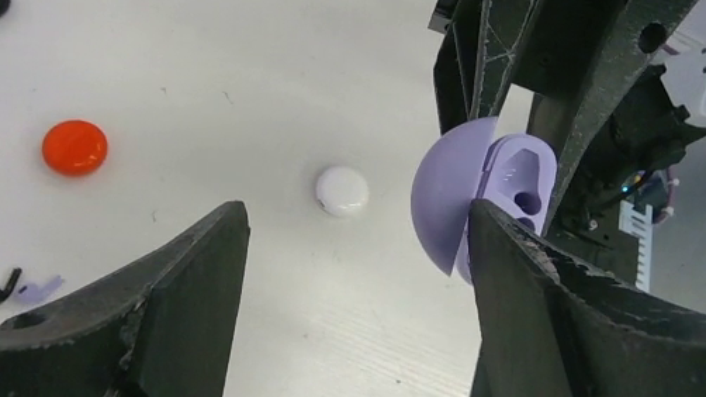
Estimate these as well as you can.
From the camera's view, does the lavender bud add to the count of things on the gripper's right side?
no
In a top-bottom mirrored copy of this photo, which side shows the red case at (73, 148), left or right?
left
